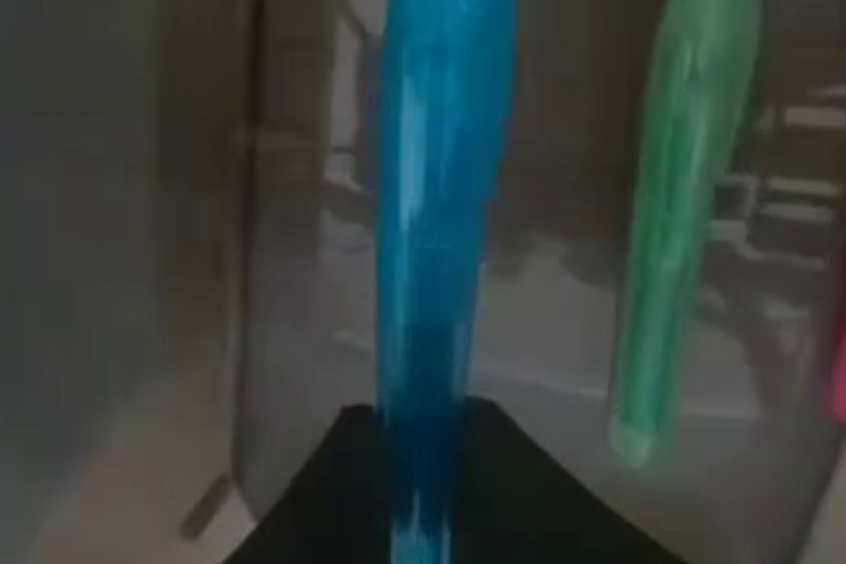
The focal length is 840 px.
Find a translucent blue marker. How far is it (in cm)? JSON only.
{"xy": [448, 37], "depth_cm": 9.5}
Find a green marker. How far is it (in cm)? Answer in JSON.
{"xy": [712, 16], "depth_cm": 13.0}
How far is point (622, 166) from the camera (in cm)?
15.0
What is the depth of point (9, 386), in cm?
11.8
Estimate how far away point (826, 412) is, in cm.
15.6
